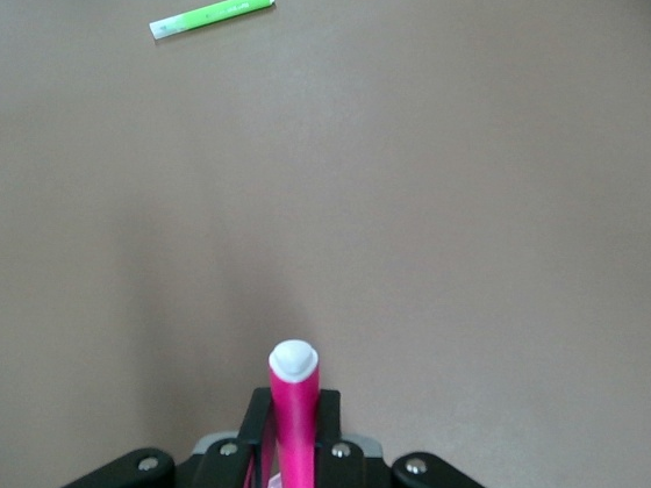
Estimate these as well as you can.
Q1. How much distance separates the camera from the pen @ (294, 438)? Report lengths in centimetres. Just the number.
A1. 14.3

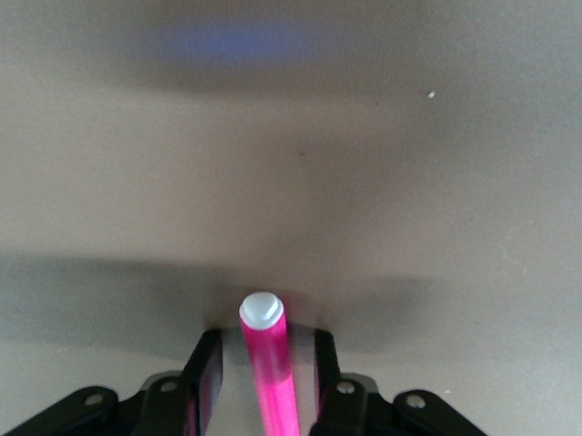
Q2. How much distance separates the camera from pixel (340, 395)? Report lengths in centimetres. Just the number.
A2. 11.3

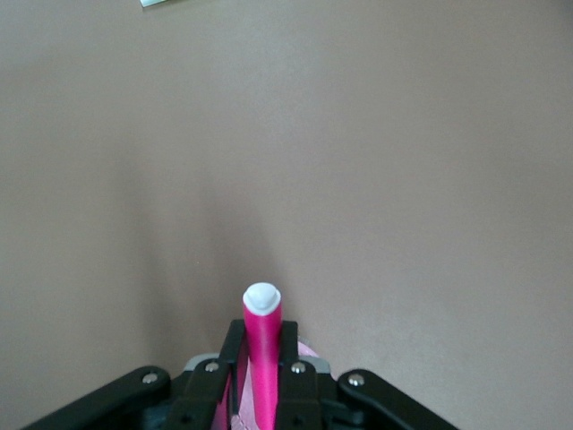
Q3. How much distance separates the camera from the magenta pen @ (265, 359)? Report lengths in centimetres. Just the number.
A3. 14.5

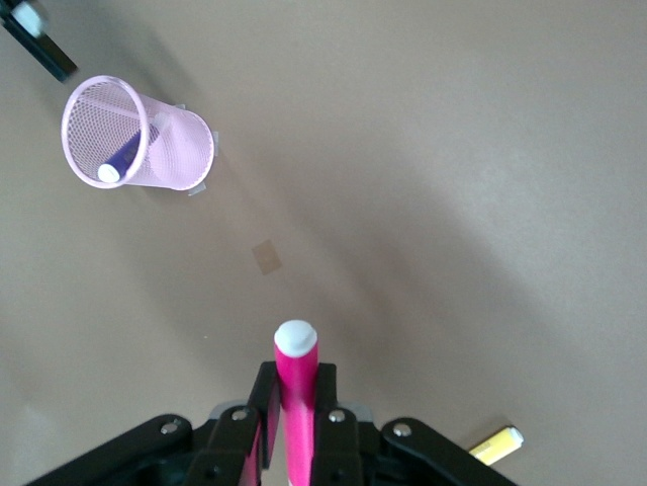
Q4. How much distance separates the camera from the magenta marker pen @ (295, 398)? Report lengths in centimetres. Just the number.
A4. 14.6

